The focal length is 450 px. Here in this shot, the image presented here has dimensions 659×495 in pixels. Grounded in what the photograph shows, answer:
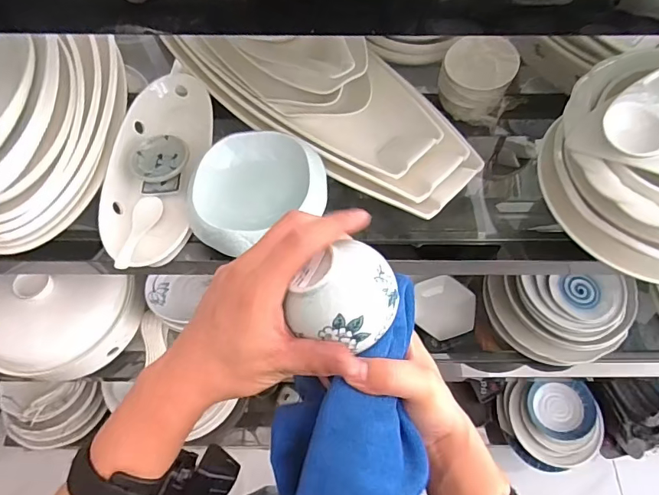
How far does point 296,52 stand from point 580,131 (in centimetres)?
41.9

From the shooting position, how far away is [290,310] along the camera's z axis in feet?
0.97

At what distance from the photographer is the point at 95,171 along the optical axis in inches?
25.98

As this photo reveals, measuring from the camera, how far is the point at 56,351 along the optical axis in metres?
0.87

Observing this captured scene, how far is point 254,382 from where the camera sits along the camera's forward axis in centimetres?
30.0

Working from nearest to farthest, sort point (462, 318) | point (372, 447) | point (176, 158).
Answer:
point (372, 447) → point (176, 158) → point (462, 318)

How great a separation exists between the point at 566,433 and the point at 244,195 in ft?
3.66

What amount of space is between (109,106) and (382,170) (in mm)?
406

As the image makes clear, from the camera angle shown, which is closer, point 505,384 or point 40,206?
point 40,206

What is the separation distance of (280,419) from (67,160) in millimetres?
498

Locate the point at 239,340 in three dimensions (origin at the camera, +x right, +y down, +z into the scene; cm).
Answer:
(-5.6, 5.8, 28.8)

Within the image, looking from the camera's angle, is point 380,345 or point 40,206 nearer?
point 380,345

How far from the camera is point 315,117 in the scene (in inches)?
27.34

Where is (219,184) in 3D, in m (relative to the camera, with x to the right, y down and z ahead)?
(-0.145, -0.084, 0.608)

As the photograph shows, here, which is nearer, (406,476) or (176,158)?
(406,476)

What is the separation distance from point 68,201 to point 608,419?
138.0 cm

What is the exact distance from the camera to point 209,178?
61.1 cm

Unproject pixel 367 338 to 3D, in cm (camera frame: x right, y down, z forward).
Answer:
(2.5, 5.9, 29.1)

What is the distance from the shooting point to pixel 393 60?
2.484 ft

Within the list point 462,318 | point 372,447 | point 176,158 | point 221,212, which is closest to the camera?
point 372,447

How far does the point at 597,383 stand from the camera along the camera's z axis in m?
1.25

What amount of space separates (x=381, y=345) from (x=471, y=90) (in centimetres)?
54.3

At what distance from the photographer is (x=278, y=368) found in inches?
11.44
